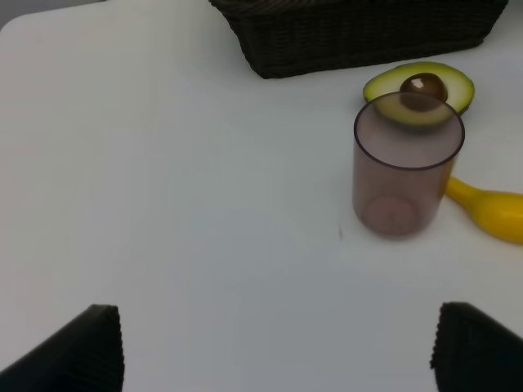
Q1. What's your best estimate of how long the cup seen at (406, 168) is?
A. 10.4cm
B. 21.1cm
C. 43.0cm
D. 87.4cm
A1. A. 10.4cm

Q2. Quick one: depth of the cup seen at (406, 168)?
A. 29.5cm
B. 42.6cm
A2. A. 29.5cm

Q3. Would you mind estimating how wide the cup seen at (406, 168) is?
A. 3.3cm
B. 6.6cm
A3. B. 6.6cm

